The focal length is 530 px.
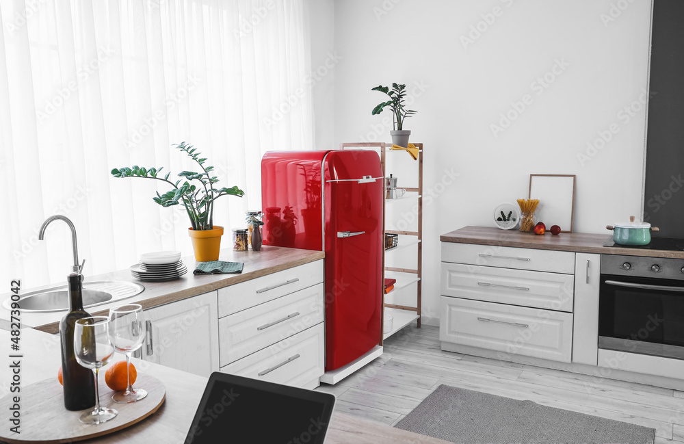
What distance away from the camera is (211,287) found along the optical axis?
231 centimetres

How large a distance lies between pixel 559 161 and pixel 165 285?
2.82 metres

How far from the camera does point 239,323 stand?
2.50 m

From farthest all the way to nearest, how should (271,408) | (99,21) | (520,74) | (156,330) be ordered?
1. (520,74)
2. (99,21)
3. (156,330)
4. (271,408)

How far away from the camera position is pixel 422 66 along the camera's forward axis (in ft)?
13.6

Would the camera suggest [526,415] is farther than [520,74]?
No

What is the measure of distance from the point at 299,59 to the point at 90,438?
3525 millimetres

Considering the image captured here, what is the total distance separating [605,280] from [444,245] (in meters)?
1.01

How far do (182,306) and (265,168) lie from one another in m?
1.25

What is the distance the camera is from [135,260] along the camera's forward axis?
2.77m

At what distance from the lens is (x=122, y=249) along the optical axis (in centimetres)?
273

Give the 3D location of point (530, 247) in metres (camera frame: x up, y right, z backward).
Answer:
(-0.16, 1.20, -3.38)

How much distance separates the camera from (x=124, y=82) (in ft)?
8.77

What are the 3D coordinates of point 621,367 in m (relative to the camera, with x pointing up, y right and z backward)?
(-0.88, 1.69, -3.19)

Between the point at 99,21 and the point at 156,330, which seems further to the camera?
the point at 99,21

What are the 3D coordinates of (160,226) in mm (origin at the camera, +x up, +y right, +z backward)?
(-26, -1000, -2908)

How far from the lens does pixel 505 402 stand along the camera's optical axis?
9.64 feet

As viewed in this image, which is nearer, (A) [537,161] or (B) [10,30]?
(B) [10,30]

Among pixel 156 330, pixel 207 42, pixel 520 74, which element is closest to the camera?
pixel 156 330

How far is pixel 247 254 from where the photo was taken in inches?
116

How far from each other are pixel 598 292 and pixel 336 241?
1.63m

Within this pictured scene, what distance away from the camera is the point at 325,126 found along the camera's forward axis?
447cm

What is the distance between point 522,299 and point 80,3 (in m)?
3.01
